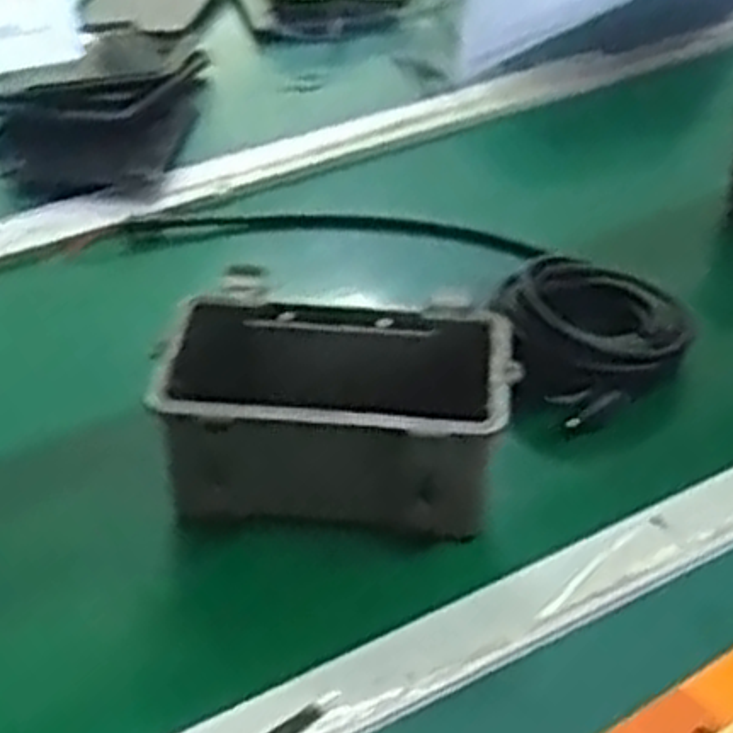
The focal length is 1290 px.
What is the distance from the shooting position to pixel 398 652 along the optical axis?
592 mm

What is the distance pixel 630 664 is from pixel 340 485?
0.664 ft

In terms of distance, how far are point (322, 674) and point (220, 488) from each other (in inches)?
4.69

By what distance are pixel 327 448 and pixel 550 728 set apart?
213 mm

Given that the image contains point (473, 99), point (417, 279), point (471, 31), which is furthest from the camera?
point (473, 99)

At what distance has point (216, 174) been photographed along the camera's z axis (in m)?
0.952

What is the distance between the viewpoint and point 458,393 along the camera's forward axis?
0.621 meters

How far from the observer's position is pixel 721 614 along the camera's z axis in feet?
2.315

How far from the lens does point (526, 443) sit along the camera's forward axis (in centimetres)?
74.5

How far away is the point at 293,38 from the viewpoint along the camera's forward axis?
3.620 ft

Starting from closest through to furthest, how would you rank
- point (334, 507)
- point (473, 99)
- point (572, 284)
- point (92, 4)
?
point (334, 507), point (572, 284), point (473, 99), point (92, 4)

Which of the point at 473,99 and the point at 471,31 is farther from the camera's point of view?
the point at 473,99

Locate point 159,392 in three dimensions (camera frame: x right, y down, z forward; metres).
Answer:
(-0.102, 0.013, 0.632)

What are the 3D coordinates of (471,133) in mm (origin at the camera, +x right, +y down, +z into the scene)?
(81, -180, 1006)

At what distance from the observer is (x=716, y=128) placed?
0.896m

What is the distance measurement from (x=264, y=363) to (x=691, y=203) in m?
0.455

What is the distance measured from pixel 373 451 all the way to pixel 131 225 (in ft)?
1.062

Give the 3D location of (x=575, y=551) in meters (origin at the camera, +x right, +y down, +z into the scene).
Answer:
(0.104, 0.092, 0.641)

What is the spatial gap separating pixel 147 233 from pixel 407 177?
0.783 feet

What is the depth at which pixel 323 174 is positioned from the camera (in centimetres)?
97.4

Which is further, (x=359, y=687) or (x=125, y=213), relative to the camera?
(x=125, y=213)

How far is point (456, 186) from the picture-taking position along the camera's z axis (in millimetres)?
1039

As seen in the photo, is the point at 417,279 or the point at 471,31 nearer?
the point at 471,31
